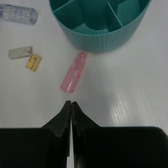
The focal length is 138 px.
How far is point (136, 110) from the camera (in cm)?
24.7
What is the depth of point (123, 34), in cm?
20.1
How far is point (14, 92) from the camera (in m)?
0.304
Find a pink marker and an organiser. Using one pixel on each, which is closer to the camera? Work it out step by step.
Pink marker: pixel (73, 73), depth ≈ 27.1 cm
Organiser: pixel (98, 38), depth ≈ 19.9 cm
Comparison: 19.9 < 27.1
Closer: organiser
